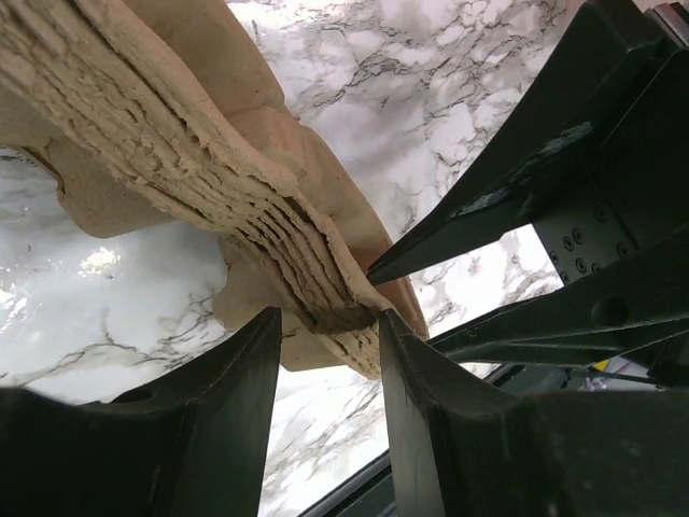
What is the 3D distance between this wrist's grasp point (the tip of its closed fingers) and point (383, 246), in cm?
9.3

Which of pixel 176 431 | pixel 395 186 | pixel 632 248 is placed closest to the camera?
pixel 176 431

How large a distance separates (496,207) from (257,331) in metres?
0.099

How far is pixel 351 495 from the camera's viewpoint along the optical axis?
0.368 m

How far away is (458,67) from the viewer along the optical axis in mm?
271

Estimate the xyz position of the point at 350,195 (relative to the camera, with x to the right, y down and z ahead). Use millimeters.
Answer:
(2, -36, 222)

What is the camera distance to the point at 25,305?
17.5cm

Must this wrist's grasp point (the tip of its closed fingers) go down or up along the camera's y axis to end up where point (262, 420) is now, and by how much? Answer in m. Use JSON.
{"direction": "down", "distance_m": 0.022}

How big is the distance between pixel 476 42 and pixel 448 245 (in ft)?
0.577

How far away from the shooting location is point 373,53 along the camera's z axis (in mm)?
232

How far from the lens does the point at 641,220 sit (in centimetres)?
13.0

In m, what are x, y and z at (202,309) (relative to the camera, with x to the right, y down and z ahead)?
(-0.076, 0.024, 0.223)

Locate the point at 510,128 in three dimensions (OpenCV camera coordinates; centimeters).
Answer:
(5.3, -4.4, 13.7)

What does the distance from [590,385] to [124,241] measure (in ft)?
2.177

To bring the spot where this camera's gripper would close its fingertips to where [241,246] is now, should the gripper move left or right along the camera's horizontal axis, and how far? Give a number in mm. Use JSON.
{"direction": "left", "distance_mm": 31}

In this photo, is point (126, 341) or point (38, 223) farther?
point (126, 341)

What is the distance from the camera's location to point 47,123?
11.4 centimetres

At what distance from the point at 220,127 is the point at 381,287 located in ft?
0.430

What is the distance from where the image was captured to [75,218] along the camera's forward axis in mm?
136

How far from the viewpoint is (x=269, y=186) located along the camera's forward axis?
0.121 meters

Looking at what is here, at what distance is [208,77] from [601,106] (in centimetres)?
14.0

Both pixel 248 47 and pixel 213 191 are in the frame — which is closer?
pixel 213 191

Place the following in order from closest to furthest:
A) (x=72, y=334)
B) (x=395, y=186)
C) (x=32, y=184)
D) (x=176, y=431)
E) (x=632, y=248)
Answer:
(x=176, y=431) < (x=632, y=248) < (x=32, y=184) < (x=72, y=334) < (x=395, y=186)

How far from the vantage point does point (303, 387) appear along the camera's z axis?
0.285 m

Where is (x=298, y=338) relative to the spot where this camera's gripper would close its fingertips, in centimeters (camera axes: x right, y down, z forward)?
(-1.5, 1.4, 3.7)

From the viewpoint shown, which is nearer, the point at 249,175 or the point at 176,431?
the point at 176,431

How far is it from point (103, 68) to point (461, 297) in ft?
1.040
